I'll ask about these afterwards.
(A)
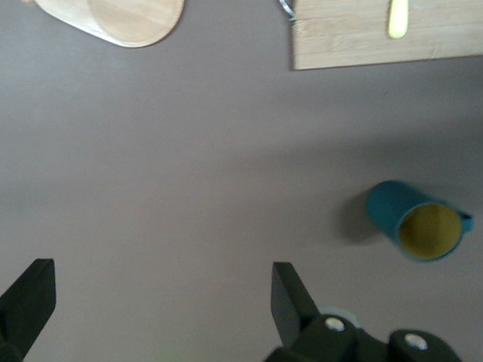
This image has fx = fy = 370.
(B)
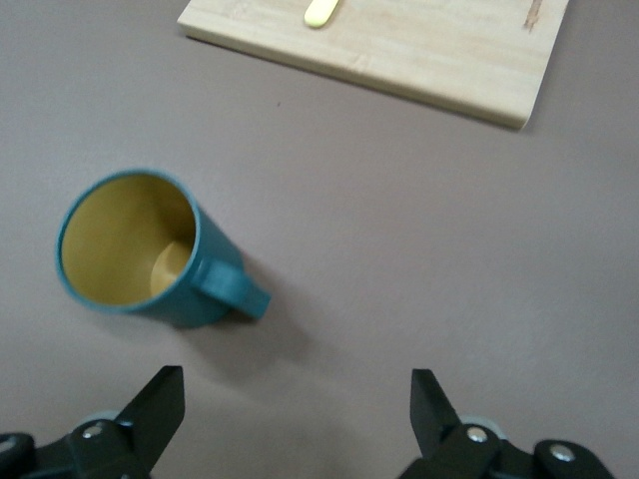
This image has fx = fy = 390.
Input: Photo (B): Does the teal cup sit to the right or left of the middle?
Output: left
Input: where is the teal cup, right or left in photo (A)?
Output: right
